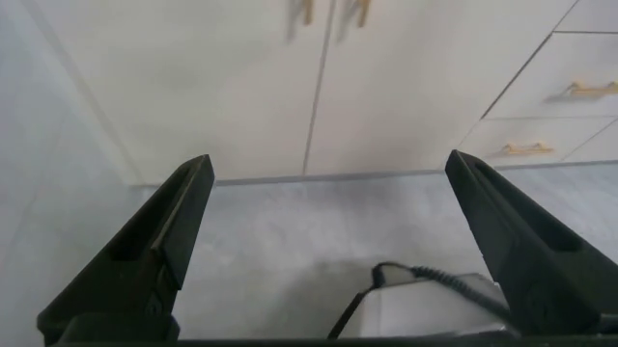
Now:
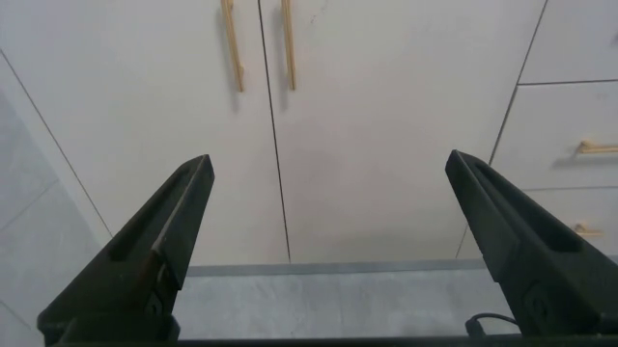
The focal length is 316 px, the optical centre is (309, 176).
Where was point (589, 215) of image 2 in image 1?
[549, 137]
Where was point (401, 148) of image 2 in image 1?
[434, 82]
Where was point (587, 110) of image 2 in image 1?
[593, 57]
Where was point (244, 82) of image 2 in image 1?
[308, 10]
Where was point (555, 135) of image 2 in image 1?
[559, 76]
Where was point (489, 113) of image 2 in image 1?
[518, 55]
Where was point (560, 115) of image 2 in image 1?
[571, 60]
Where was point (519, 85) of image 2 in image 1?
[554, 32]
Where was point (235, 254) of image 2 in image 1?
[253, 170]
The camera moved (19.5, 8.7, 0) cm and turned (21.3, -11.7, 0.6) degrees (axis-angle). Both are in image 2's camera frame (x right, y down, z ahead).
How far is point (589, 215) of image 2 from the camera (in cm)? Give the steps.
Same point in image 1: (549, 137)
Lens distortion: small
Without the rotation = (549, 137) rotated by (-21.3, 11.7, -0.6) degrees = (680, 258)
Disparity in x = 680 - 589 = 91 px
Pixels from centre = 680 - 309 = 371 px
Depth = (focal length * move right - pixels from centre * move ahead) / disparity = (316 * 19.5 - 371 * 0) / 91 = (6162 - 0) / 91 = 6162 / 91 = 67.7 cm
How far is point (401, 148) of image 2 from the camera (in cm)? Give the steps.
Same point in image 1: (434, 82)
Lens distortion: small
Without the rotation = (434, 82) rotated by (-21.3, 11.7, -0.6) degrees = (509, 197)
Disparity in x = 509 - 401 = 108 px
Pixels from centre = 509 - 309 = 200 px
Depth = (focal length * move right - pixels from centre * move ahead) / disparity = (316 * 19.5 - 200 * 0) / 108 = (6162 - 0) / 108 = 6162 / 108 = 57.1 cm
